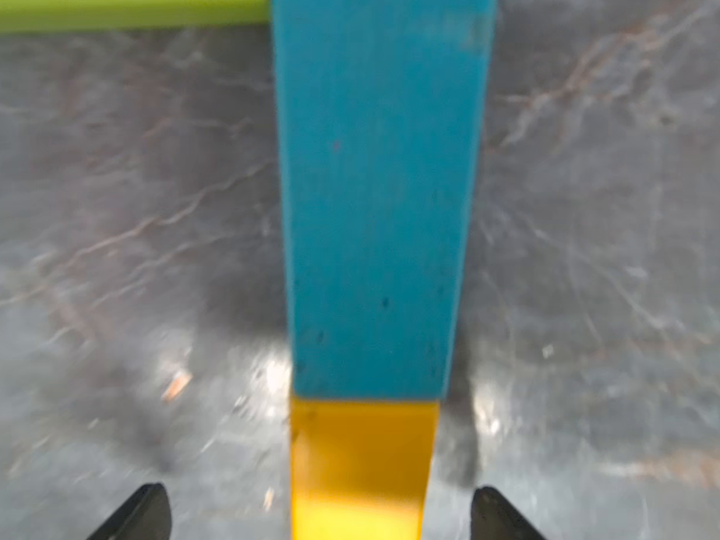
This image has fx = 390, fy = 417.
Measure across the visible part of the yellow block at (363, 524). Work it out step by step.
Real size ≈ 2.8 cm
Edges: (291, 522), (421, 526)
Apparent size = √((421 - 291)² + (526 - 522)²) = 130 px
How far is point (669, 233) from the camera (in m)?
0.075
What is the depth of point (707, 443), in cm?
9.2
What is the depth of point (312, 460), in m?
0.077
